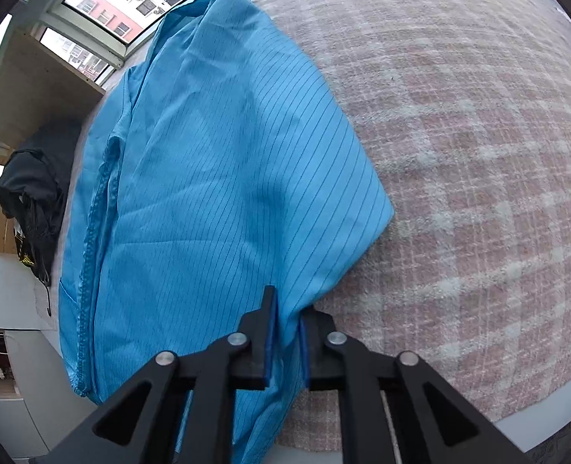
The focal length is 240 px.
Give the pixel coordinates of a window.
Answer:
(105, 9)

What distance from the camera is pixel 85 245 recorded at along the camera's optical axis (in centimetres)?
20.6

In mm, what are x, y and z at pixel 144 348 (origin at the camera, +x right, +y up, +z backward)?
(-125, -103, -166)

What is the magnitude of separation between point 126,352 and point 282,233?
0.205 metres

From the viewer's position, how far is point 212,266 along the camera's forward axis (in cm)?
14.6

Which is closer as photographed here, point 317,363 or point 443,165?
point 317,363

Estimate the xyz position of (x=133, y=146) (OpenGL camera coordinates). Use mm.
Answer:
(-161, 91, -203)

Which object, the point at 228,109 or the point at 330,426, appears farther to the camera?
the point at 228,109

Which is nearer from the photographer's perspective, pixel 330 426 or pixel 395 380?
pixel 395 380

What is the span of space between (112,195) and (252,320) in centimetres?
22.5

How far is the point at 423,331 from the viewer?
9.9 centimetres

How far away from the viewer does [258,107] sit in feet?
0.428

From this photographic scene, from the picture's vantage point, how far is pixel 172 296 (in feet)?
0.517

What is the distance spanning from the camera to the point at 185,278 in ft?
0.506

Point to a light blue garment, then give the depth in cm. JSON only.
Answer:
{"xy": [217, 175], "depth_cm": 15.7}

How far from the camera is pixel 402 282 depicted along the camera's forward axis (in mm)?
109

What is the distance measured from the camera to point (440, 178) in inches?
4.25

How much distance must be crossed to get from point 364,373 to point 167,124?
233 millimetres

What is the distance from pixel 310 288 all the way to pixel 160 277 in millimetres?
128
